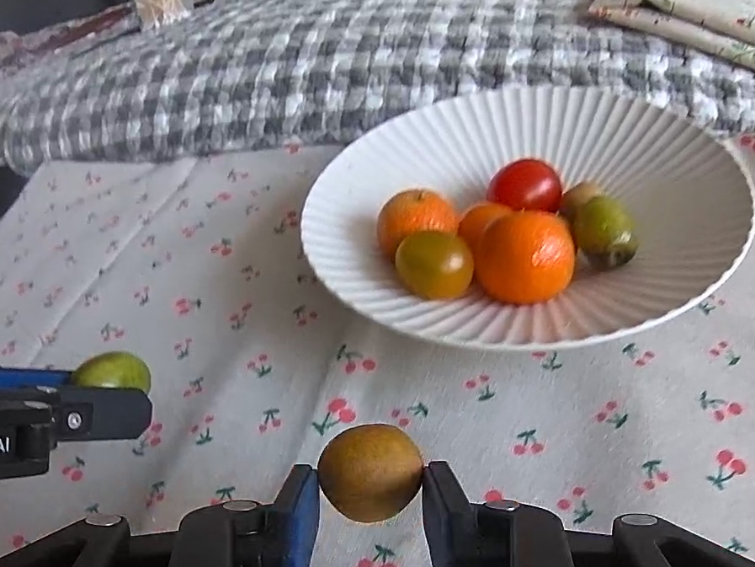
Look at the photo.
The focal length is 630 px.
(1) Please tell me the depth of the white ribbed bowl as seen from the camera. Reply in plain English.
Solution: From the lens, the white ribbed bowl is about 27.5 cm away.
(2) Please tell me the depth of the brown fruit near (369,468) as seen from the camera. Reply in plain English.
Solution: From the lens, the brown fruit near (369,468) is about 13.5 cm away.
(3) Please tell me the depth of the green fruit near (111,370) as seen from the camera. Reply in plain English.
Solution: From the lens, the green fruit near (111,370) is about 22.0 cm away.
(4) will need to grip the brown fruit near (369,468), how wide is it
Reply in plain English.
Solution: From the image, the width of the brown fruit near (369,468) is estimated at 2.3 cm.
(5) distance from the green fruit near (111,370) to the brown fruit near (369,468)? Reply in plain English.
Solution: distance from the green fruit near (111,370) to the brown fruit near (369,468) is roughly 13.0 cm
